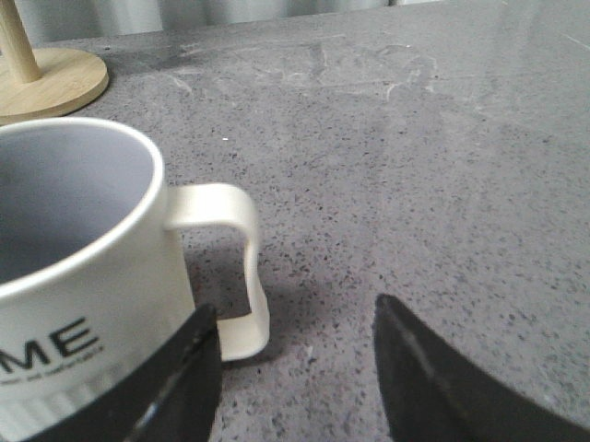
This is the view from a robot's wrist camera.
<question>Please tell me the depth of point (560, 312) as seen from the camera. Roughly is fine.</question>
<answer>Somewhere near 19 cm.</answer>
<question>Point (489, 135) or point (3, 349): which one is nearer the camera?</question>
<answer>Point (3, 349) is in front.</answer>
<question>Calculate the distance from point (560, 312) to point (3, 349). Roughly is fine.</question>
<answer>approx 20 cm</answer>
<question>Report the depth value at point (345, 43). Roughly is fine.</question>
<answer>The depth is 45 cm.</answer>
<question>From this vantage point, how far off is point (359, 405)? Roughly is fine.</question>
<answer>Maybe 17 cm.</answer>
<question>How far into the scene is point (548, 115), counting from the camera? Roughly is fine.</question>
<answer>I'd say 33 cm.</answer>
